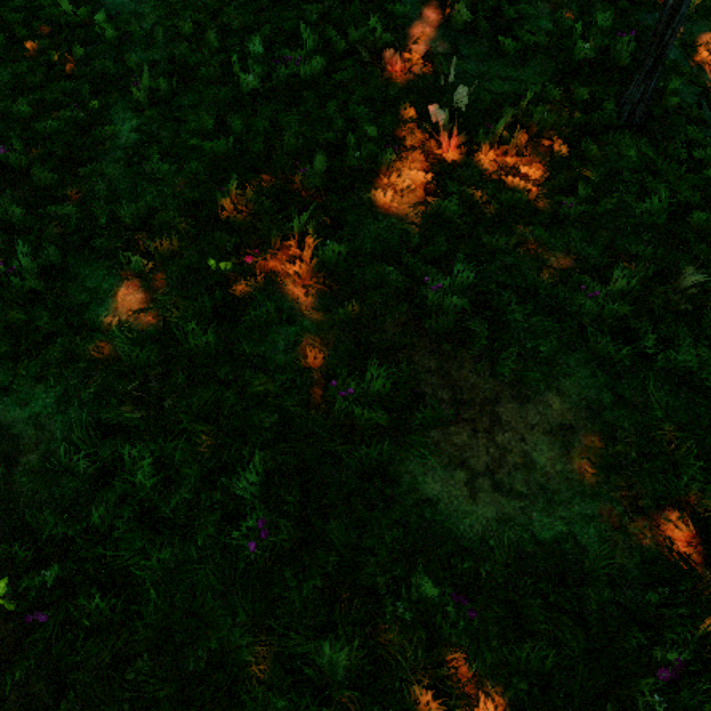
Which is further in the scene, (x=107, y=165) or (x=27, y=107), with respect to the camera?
(x=27, y=107)

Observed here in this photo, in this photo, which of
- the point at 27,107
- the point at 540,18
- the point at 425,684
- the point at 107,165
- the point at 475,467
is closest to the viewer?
the point at 425,684

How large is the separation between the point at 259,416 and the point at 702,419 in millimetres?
3017

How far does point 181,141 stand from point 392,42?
267 centimetres

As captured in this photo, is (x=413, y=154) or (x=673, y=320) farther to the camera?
(x=413, y=154)

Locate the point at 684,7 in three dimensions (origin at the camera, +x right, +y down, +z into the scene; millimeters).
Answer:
(2752, -2920, 4271)

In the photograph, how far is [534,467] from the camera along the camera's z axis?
11.3 feet

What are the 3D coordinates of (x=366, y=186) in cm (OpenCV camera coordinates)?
(10, -160, 479)

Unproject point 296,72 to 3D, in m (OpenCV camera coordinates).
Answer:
(-0.62, -2.96, 5.24)

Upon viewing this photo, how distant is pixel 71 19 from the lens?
5747mm

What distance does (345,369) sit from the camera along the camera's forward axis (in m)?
3.62

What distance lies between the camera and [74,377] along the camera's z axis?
383 cm

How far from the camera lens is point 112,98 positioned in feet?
17.0

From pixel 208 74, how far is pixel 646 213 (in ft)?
14.4

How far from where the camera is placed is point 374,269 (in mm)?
4193

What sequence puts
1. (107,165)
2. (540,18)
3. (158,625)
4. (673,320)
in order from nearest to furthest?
(158,625) < (673,320) < (107,165) < (540,18)

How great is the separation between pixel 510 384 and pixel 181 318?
255 cm

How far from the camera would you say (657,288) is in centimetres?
399

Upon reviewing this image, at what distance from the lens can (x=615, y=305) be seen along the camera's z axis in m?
3.78

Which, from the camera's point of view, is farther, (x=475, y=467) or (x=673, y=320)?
(x=673, y=320)

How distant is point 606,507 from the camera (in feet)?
10.9

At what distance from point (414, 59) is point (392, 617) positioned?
5.46 metres

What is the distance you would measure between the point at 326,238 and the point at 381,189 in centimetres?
74
